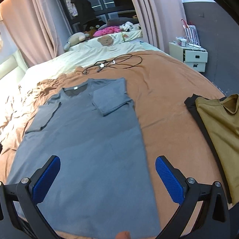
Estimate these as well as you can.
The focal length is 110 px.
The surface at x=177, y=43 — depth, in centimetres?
Roughly 120.3cm.

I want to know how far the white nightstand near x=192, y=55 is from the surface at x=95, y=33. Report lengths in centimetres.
129.4cm or so.

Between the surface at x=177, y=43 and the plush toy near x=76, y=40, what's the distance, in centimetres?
approx 132.7cm

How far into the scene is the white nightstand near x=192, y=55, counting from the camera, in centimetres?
Approximately 109.5cm.

